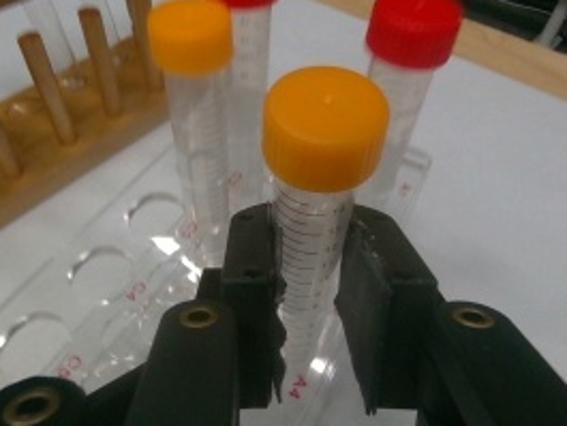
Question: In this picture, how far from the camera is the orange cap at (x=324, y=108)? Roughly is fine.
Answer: It's 6 cm away.

